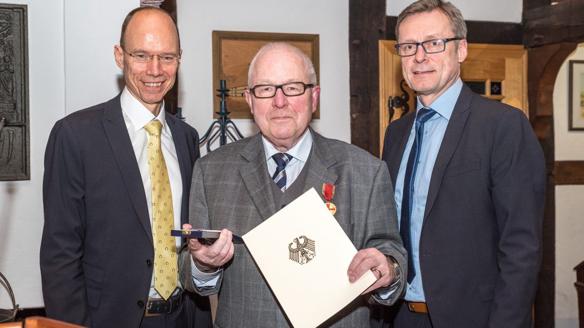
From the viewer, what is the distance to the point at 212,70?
4.10 metres

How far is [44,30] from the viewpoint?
300cm

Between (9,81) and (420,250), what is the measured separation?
2407 millimetres

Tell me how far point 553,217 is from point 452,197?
3.85 metres

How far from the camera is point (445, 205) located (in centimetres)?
190

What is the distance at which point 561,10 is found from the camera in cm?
435

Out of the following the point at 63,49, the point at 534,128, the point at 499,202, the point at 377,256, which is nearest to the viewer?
the point at 377,256

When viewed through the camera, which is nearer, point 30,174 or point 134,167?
point 134,167

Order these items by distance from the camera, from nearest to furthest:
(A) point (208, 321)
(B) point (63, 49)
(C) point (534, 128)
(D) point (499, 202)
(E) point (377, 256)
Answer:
(E) point (377, 256)
(D) point (499, 202)
(A) point (208, 321)
(B) point (63, 49)
(C) point (534, 128)

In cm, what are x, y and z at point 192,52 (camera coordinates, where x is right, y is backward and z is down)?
(-74, -405, -83)

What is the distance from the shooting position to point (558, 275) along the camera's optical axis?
5266mm

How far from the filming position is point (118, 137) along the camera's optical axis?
6.61 feet

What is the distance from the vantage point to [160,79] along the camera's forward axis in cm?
208

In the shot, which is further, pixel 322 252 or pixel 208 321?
pixel 208 321

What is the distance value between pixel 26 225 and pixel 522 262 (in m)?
2.59

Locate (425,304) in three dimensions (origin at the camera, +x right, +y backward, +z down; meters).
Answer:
(0.48, -1.96, 0.50)

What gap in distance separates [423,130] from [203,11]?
2503mm

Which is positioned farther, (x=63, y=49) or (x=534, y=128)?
(x=534, y=128)

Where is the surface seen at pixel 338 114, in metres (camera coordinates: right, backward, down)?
(0.37, -4.39, -0.40)

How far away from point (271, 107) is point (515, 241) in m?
0.92

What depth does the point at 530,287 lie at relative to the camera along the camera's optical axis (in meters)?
1.81

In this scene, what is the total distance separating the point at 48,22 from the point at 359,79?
2347mm

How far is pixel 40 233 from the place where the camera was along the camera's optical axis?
310cm
